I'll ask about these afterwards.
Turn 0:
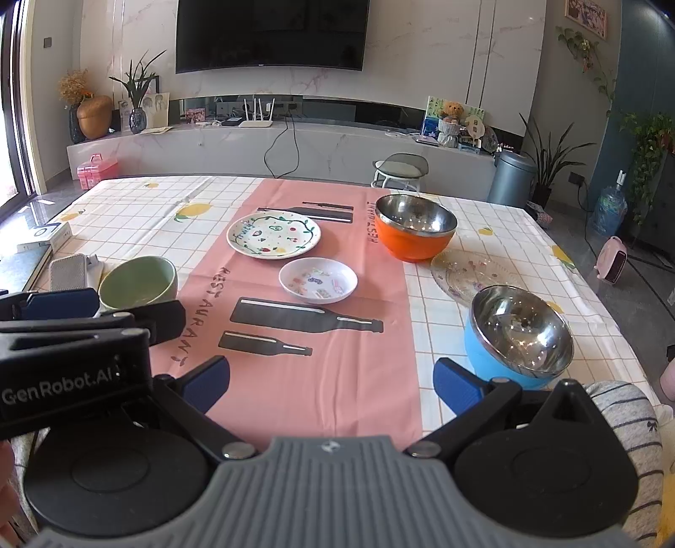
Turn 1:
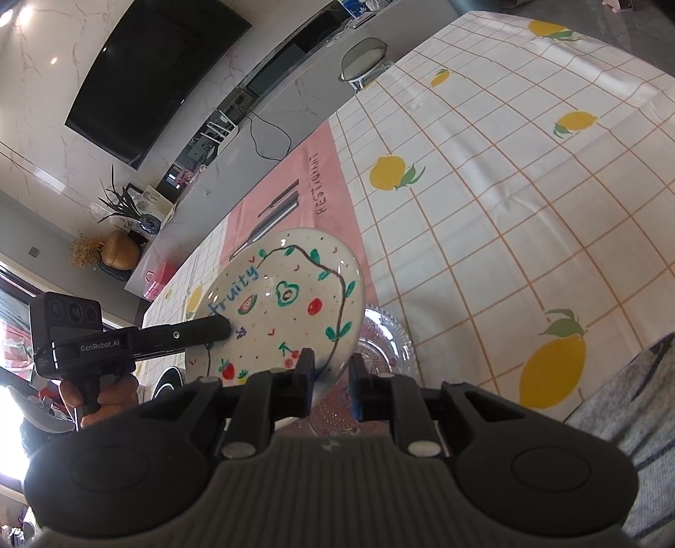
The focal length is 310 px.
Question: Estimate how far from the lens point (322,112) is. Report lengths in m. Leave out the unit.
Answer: 1.553

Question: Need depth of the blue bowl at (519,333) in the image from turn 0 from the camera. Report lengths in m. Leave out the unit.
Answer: 0.291

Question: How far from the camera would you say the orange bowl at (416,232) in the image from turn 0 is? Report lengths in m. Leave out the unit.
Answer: 0.412

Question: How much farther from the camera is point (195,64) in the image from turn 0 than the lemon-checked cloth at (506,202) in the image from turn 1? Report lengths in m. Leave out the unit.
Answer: 1.305

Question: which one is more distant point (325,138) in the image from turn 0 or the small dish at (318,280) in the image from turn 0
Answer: point (325,138) in the image from turn 0

